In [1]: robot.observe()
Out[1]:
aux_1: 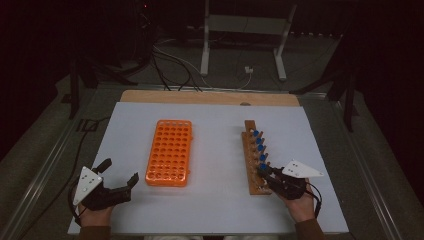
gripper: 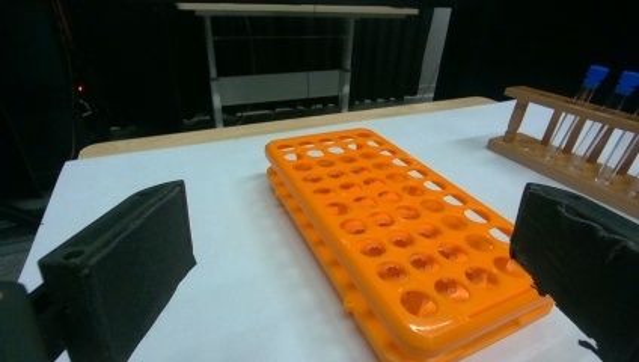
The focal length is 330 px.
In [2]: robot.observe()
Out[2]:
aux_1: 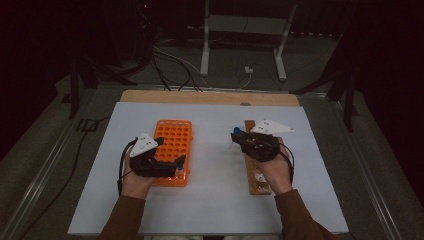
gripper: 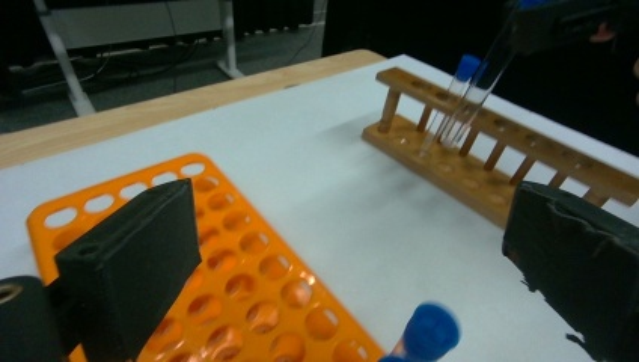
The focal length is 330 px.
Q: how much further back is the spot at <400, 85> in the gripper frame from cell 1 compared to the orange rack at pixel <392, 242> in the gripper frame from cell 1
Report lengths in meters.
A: 2.496 m
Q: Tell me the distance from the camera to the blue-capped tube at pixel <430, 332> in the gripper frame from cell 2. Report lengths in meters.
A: 0.108 m
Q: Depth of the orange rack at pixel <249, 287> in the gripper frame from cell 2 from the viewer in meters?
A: 0.192 m
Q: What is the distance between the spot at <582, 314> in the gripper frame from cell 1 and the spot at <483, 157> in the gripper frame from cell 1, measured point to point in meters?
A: 0.406 m
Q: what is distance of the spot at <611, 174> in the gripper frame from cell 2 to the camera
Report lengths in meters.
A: 0.251 m
